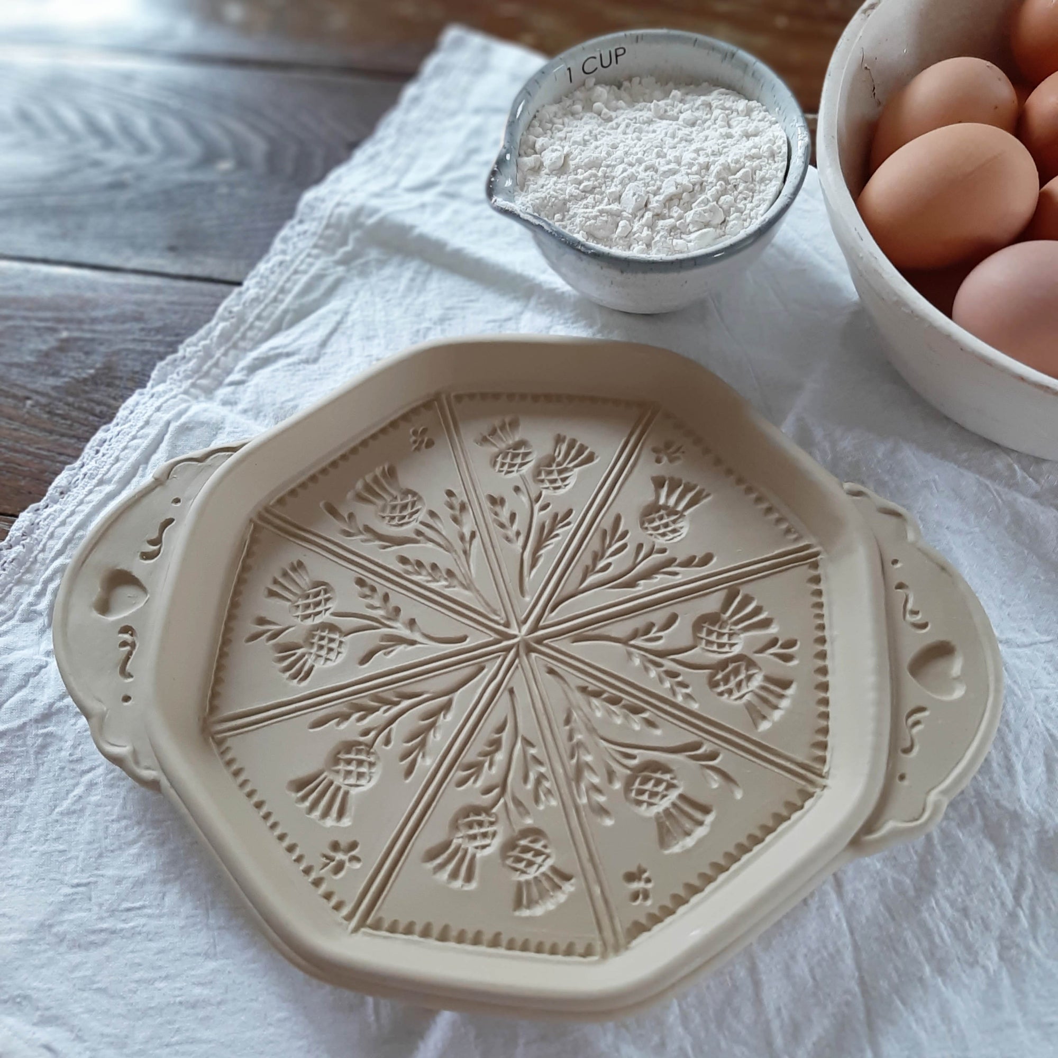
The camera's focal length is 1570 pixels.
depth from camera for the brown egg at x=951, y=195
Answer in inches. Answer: 20.4 inches
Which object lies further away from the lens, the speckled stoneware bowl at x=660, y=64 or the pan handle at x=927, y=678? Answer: the speckled stoneware bowl
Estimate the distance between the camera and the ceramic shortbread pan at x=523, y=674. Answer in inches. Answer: 20.6 inches
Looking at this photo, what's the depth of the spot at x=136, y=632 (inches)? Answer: 20.4 inches
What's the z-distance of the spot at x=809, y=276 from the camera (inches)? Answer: 24.0 inches
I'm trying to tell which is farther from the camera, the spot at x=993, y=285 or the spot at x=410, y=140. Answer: the spot at x=410, y=140
